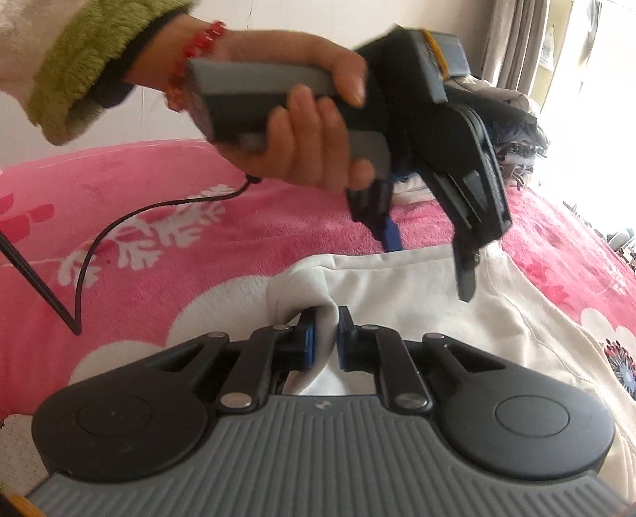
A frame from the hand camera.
the spot at <471, 294>-the spot at <216, 196> closer to camera	The spot at <471, 294>
depth at the spot at <222, 456>	4 cm
camera range to the spot at <456, 244>	17 cm
the spot at <476, 16> depth (from camera)	120 cm
